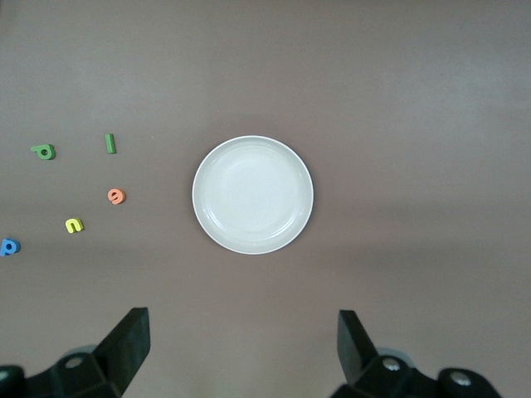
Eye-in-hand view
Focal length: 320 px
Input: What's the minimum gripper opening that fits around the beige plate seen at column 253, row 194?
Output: That'd be about 20.0 cm.
